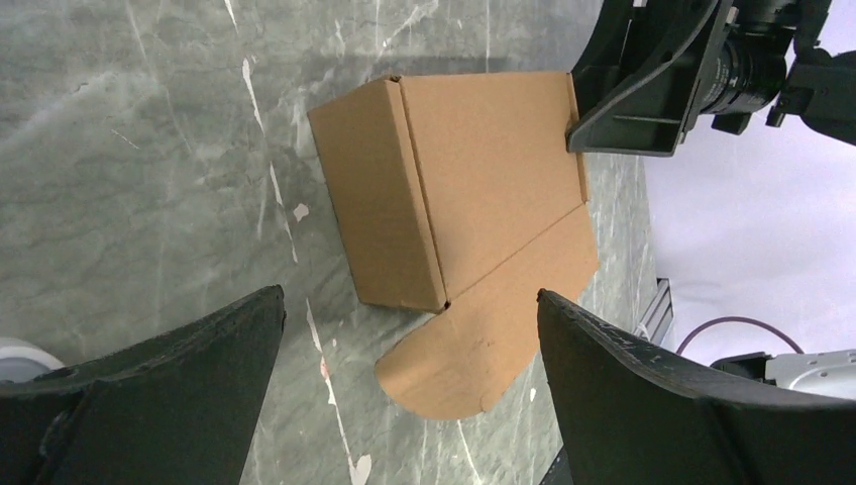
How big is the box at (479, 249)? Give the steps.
Real size ~ 14.1 cm
Endpoints: (434, 76), (513, 380)
Size in pixels = sqrt((513 - 434)**2 + (380 - 76)**2) = 314 px
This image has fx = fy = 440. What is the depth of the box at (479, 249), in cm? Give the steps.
Distance = focal length * real size / size in pixels = 440 * 14.1 / 314 = 19.8 cm
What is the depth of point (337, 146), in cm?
18.3
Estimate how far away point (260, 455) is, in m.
0.169
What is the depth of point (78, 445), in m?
0.062
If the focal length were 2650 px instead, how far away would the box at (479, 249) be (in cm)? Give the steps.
Distance = focal length * real size / size in pixels = 2650 * 14.1 / 314 = 119.0 cm
